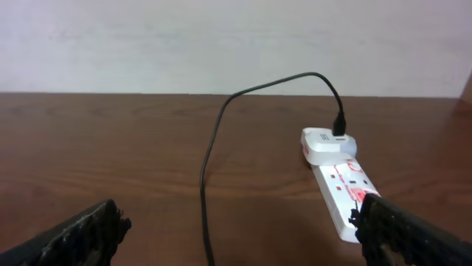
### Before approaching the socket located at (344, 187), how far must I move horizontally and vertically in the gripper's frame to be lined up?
The alignment correction needed for the socket located at (344, 187) in gripper coordinates is 137mm to the right and 114mm down.

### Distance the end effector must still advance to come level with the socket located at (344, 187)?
About 170mm along the axis.

